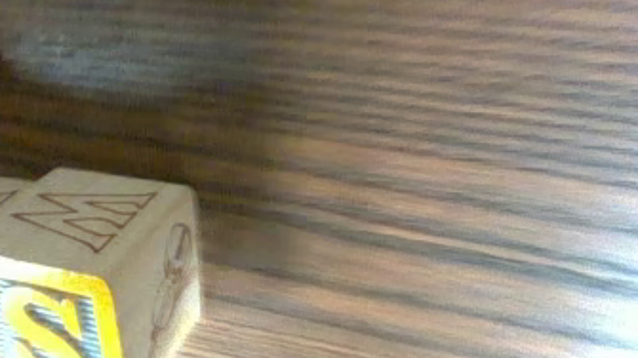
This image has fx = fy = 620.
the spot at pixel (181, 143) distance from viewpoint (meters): 0.11
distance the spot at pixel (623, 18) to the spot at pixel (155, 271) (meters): 0.07
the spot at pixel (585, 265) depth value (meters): 0.10
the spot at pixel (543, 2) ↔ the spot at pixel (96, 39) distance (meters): 0.07
